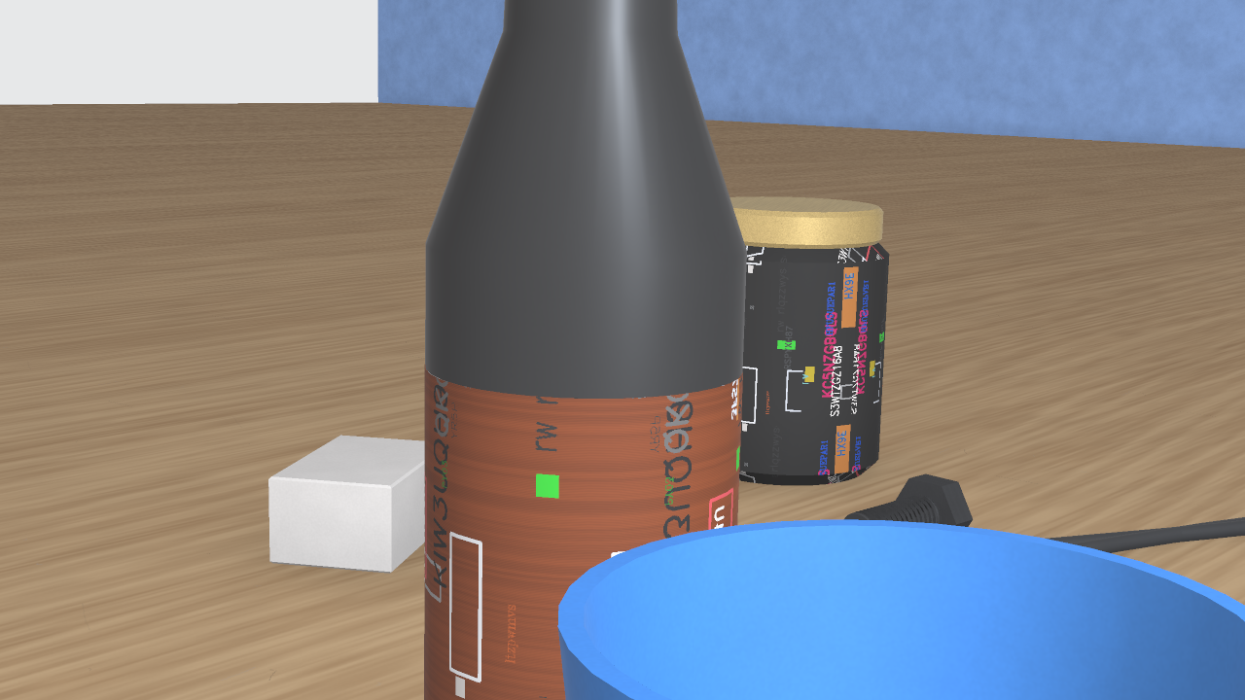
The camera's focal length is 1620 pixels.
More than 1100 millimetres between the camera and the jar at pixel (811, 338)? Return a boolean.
false
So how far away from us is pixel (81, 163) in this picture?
approx. 2442 millimetres
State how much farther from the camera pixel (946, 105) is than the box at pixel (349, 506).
approx. 3813 millimetres
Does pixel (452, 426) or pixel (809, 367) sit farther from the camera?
pixel (809, 367)
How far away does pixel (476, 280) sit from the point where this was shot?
approx. 281 millimetres
